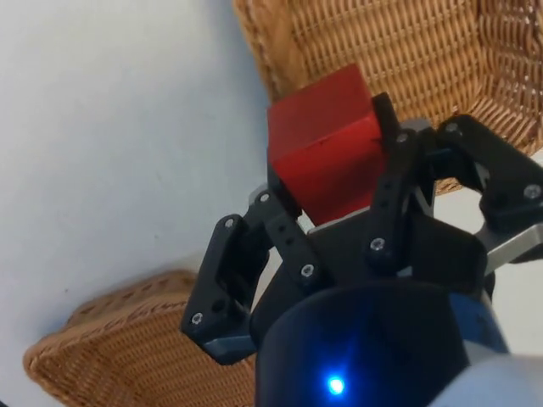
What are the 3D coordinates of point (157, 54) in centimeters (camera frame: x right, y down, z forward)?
(-8.4, -11.4, 37.5)

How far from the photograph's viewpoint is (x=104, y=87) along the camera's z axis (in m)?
0.39

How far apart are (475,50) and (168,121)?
23.9 cm

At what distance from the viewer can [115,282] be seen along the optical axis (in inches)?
20.22

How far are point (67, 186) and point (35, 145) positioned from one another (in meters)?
0.04

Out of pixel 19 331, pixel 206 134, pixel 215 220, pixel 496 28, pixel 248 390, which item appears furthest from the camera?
pixel 248 390

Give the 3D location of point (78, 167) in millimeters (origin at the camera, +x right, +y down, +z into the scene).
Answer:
(-160, -37, 427)

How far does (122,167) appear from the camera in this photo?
431mm

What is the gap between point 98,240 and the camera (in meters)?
0.48

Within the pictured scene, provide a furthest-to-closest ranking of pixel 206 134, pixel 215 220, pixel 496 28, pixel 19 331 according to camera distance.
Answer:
pixel 19 331 > pixel 215 220 > pixel 206 134 > pixel 496 28

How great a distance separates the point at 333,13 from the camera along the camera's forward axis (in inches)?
14.10

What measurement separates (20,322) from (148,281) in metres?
0.15

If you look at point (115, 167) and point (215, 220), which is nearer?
point (115, 167)

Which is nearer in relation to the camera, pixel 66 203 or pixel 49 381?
pixel 66 203

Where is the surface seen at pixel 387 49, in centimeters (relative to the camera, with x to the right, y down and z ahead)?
(8.3, -11.9, 37.7)

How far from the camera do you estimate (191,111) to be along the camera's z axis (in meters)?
0.41

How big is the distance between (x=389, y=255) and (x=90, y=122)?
330 millimetres

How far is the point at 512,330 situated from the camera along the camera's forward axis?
24.76 inches

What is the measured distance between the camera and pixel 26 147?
0.41 metres

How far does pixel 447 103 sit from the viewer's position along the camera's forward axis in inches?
16.19

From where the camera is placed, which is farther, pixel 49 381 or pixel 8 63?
pixel 49 381

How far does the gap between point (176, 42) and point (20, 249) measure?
247 mm

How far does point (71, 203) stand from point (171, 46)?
0.17 m
